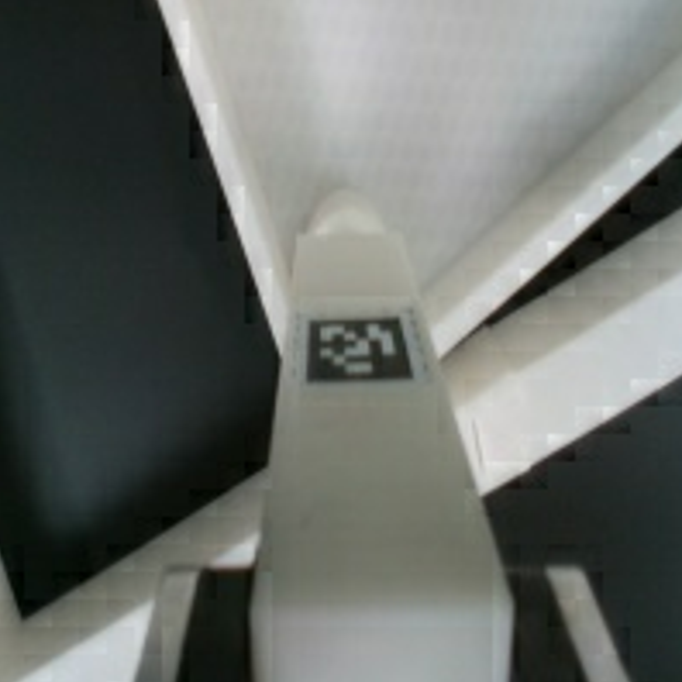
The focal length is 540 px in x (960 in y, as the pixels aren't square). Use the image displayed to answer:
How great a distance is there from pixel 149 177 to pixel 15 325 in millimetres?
62

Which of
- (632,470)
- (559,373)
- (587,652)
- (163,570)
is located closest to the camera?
(587,652)

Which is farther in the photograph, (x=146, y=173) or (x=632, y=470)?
(x=632, y=470)

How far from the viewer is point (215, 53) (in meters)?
0.189

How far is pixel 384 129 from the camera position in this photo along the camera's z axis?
0.196 metres

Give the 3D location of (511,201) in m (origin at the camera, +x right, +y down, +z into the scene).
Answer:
(0.063, -0.029, 0.203)

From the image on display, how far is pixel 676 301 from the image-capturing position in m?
0.182

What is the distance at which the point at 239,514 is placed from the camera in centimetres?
20.7

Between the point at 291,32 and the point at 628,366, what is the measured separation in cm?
13.2

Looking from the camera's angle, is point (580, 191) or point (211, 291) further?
point (211, 291)

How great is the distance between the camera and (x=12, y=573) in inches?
8.82

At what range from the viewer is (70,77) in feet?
0.629

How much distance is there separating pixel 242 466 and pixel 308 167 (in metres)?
0.074

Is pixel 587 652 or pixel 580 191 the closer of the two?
pixel 587 652

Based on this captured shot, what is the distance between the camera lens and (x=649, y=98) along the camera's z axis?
194mm

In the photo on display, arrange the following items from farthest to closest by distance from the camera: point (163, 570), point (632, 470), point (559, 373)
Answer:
1. point (632, 470)
2. point (163, 570)
3. point (559, 373)

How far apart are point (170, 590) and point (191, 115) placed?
0.134 metres

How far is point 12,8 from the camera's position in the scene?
187 millimetres

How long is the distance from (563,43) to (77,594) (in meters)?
0.222

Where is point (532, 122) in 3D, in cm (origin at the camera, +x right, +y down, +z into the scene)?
(6.9, -4.5, 19.8)

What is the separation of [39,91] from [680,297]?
0.224 meters

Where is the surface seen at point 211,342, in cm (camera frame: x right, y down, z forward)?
(-5.0, 0.0, 21.1)

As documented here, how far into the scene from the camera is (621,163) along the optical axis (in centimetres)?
18.6
